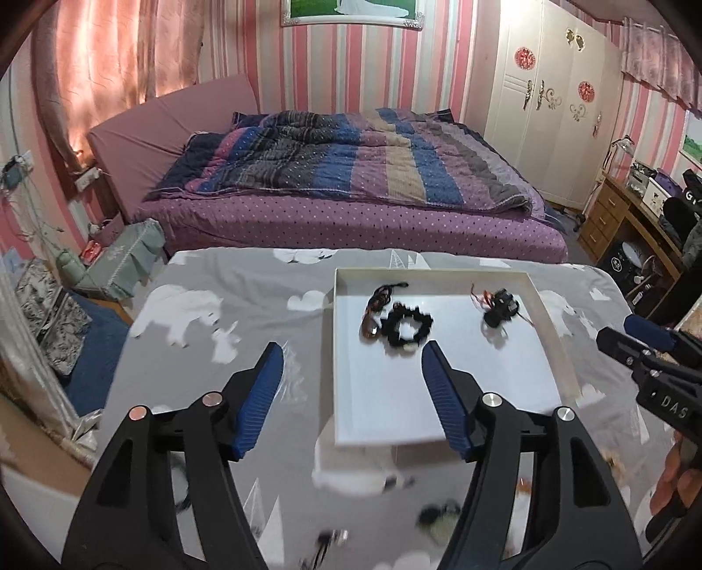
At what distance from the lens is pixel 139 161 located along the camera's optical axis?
3.352ft

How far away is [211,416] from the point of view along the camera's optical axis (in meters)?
0.064

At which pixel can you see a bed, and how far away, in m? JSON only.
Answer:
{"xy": [351, 176], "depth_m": 1.144}

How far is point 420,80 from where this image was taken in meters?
2.084

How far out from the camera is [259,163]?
1260mm

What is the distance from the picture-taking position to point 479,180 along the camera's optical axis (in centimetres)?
117.0

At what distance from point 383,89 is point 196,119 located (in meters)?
1.773

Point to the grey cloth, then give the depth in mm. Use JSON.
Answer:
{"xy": [246, 316], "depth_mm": 359}

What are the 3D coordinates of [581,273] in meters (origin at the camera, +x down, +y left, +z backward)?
(-0.015, -0.525, -0.455)

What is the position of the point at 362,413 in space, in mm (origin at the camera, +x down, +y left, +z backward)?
(149, -13, -276)

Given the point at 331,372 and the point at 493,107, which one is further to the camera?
the point at 493,107

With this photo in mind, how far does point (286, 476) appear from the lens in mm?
220

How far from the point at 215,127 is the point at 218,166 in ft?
2.550

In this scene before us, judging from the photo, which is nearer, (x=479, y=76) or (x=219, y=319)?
(x=219, y=319)

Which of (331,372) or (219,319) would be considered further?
(219,319)

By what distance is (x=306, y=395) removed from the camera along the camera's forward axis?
0.947 ft

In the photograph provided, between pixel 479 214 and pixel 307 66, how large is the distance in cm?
228.9

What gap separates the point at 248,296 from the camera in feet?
1.253

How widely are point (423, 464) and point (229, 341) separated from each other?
28.2cm
